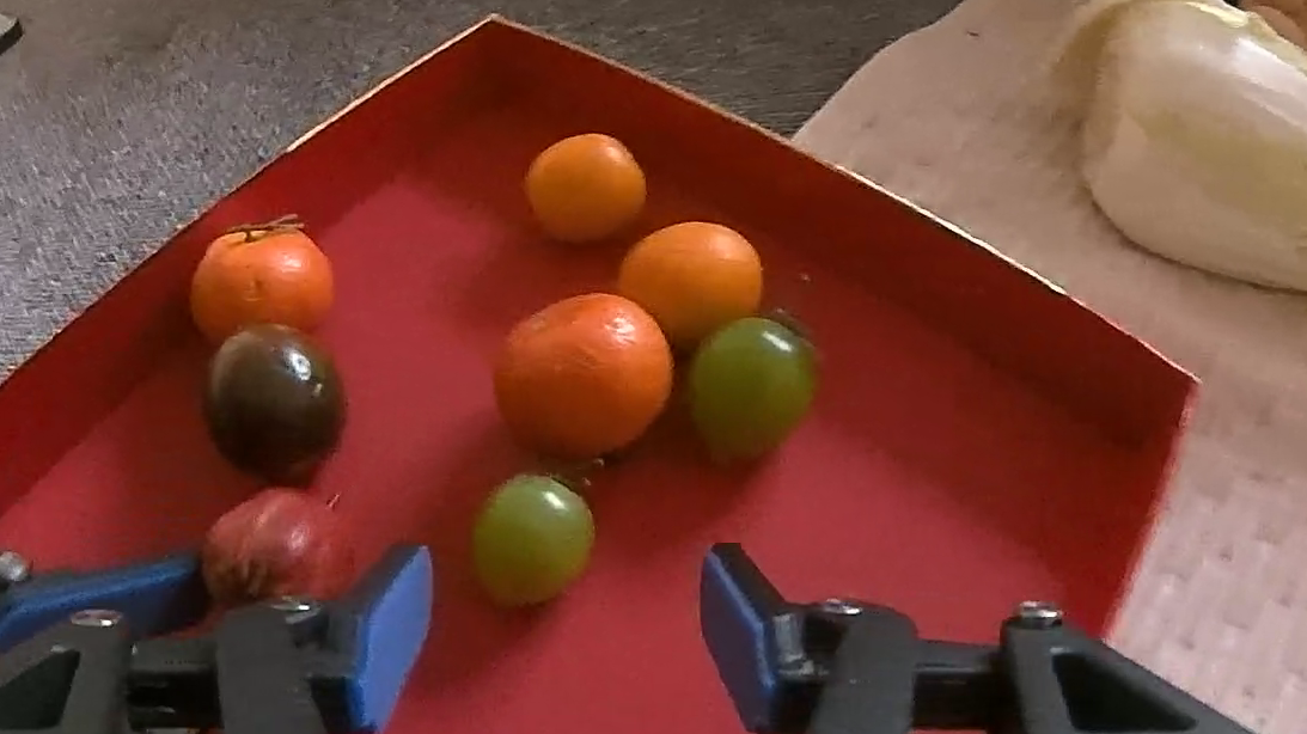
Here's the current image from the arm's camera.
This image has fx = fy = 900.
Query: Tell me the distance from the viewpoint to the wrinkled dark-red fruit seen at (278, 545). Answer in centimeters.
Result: 17.0 cm
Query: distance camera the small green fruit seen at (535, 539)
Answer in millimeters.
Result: 182 mm
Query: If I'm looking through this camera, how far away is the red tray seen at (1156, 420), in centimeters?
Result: 19.1 cm
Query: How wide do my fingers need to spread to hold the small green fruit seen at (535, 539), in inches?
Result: 1.0 in
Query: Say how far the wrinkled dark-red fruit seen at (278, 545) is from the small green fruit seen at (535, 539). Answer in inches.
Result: 2.1 in
